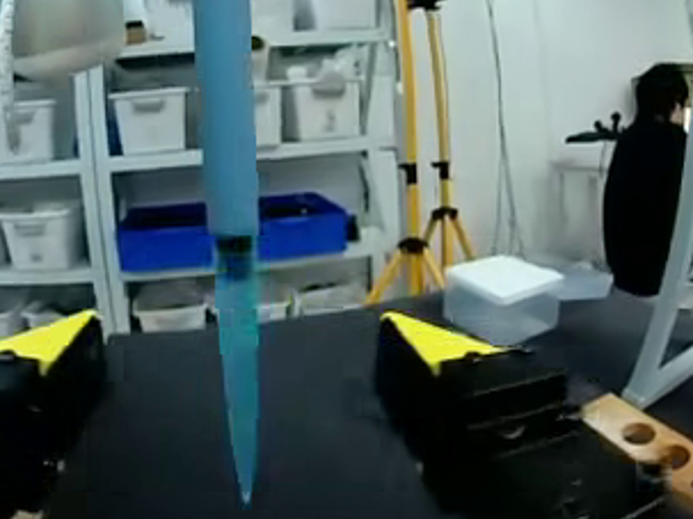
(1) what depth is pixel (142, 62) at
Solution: 1786mm
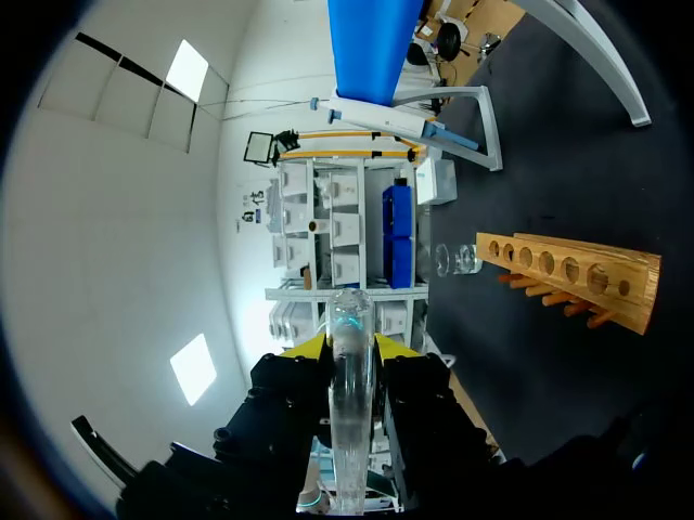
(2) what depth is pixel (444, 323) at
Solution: 601mm
